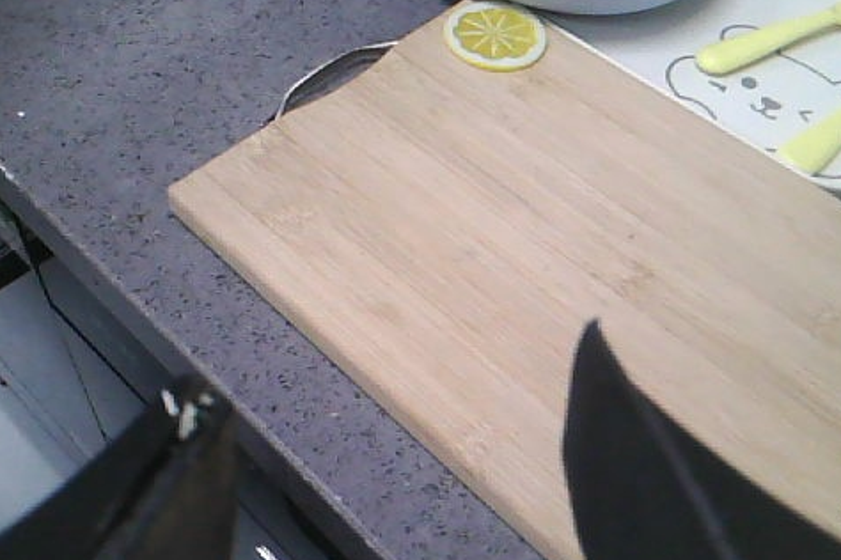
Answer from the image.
Horizontally, the knife at 817,144 is offset from the gripper to the right.
Counting only the direction the gripper points, the knife at 817,144 is ahead of the jaw tips by 355 mm.
